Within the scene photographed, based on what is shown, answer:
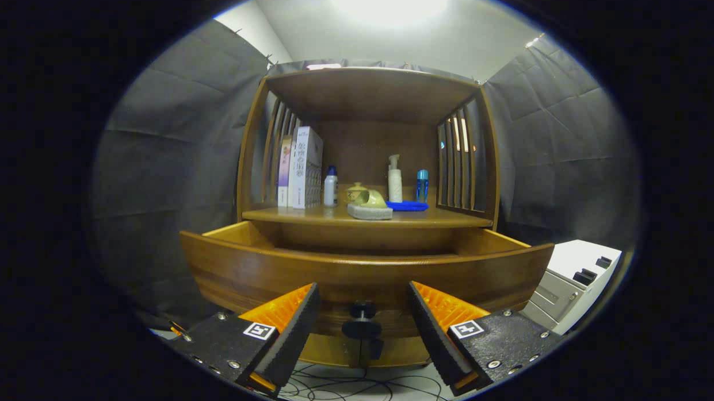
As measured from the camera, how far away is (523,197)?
0.74m

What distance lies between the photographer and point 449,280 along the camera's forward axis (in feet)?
0.46

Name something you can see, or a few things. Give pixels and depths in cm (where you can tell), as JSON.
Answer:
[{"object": "blue bottle", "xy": [422, 185], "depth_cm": 56.6}, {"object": "small pot", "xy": [355, 192]}, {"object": "countertop", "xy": [449, 220], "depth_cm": 33.5}, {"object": "blue cloth", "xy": [407, 205], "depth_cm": 50.0}, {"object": "grey sponge", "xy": [369, 211], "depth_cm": 33.0}, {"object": "pump bottle", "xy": [395, 178], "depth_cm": 57.7}]

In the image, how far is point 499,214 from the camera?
91.1 cm

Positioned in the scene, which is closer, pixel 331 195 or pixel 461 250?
pixel 461 250

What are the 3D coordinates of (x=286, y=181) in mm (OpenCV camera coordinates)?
(-198, -63, 499)

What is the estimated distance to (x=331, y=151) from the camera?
0.66 m

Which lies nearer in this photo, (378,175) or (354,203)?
(354,203)

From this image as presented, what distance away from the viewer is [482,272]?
0.449 ft

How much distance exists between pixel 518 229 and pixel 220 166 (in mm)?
1660

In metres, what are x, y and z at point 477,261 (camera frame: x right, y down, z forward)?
(0.109, 0.063, 0.136)

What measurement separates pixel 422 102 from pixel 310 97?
328 mm

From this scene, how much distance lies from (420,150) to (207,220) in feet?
3.32

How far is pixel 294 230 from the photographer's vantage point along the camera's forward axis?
1.524 ft

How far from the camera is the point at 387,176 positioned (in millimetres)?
662

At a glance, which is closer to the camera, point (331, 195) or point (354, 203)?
point (354, 203)

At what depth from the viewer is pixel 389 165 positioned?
605 mm

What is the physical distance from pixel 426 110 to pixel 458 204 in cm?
35.5
